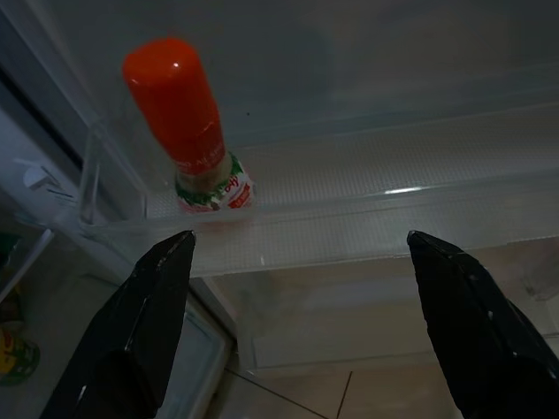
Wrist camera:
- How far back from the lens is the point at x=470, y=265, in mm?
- 82 mm.
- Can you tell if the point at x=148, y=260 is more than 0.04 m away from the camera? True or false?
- True.
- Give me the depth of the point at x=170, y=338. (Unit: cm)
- 8.5 cm.
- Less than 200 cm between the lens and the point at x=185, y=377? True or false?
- True.
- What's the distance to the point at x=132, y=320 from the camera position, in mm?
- 70 mm.
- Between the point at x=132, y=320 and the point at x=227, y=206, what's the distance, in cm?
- 15.6 cm.
